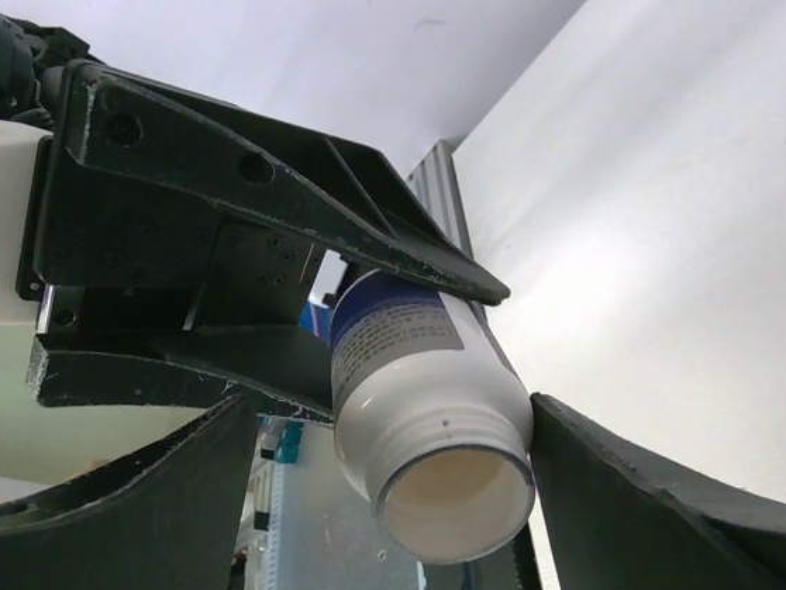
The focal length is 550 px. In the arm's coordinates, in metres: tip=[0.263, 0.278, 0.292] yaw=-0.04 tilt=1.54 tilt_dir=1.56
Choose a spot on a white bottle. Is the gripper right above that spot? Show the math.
White bottle: at (431, 402)
Where the gripper would land: (390, 403)
Error right in the picture: about 0.027 m
Error up in the picture: about -0.015 m
Picture right, in the arm's axes = (cos(yaw), sin(yaw)) = (cos(-0.04), sin(-0.04)) = (0.999, -0.040)
Picture up, in the arm's axes = (-sin(yaw), cos(yaw)) = (0.040, 0.999)
Move = error right * picture right + error up * picture up = 0.027 * (0.999, -0.040) + (-0.015) * (0.040, 0.999) = (0.026, -0.016) m
Target = tip + move = (0.263, 0.278) + (0.026, -0.016) = (0.289, 0.262) m
Length of the move = sqrt(0.026^2 + (-0.016)^2) = 0.031 m
Lined up (within 0.02 m)? 0.031 >= 0.02, so no
